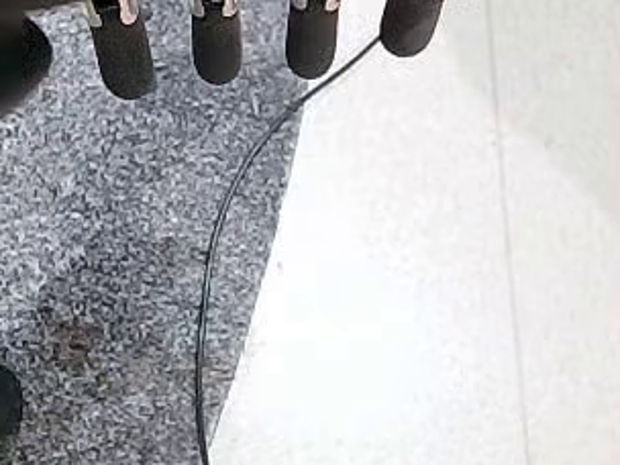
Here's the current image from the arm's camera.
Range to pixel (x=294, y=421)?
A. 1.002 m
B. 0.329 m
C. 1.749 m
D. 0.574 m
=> D
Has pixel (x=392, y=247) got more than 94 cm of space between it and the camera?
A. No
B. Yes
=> A
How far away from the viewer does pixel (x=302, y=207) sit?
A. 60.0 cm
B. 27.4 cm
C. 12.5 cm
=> A
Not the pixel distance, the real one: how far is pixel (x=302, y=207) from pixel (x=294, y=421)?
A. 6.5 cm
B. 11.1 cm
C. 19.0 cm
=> C
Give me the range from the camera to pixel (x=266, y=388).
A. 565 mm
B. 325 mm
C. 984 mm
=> A
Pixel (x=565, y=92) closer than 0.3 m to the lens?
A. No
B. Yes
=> A
